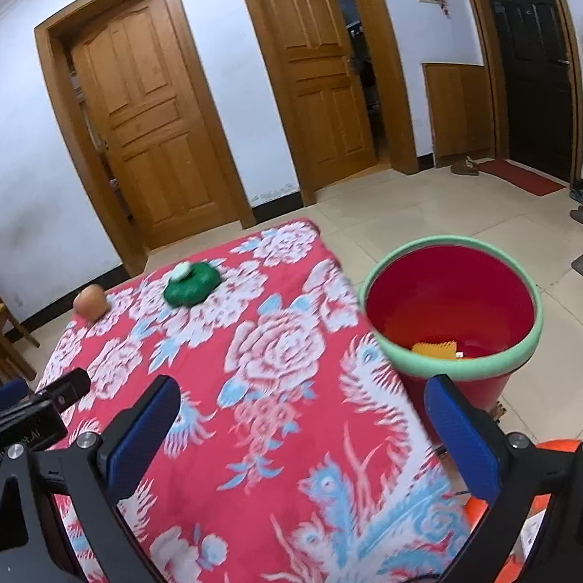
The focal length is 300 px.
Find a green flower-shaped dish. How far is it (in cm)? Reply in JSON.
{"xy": [192, 285], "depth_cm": 42.0}
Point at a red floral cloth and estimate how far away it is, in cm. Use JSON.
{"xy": [251, 368], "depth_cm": 30.4}
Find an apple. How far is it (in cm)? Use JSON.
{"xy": [90, 302], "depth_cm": 44.9}
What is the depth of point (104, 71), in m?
1.304
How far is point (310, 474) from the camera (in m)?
0.201
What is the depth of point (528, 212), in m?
1.353
